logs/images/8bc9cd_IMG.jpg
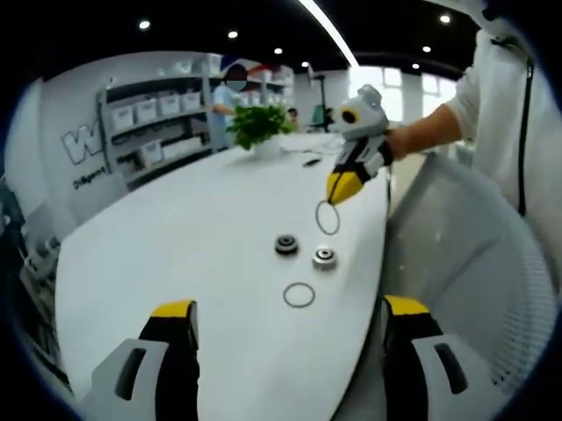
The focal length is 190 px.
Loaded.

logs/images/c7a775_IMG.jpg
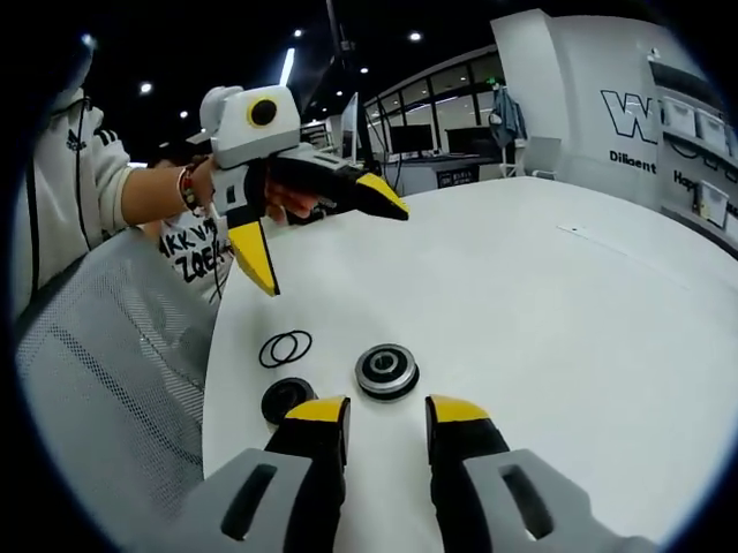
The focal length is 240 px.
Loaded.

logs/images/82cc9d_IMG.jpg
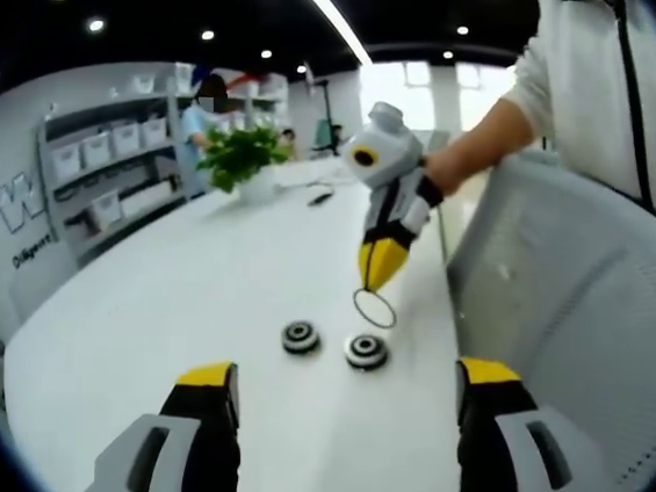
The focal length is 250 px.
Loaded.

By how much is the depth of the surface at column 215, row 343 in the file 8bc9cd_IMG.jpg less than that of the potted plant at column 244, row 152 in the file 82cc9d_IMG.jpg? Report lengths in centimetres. 57.7 cm
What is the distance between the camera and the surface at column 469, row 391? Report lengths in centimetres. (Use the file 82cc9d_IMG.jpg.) 7.4 cm
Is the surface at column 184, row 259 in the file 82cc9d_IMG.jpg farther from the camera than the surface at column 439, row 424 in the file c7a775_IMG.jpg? Yes
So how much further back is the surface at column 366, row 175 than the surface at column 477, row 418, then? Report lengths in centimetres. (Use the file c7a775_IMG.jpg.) 11.0 cm
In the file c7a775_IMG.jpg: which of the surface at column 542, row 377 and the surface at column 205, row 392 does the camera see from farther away The surface at column 205, row 392
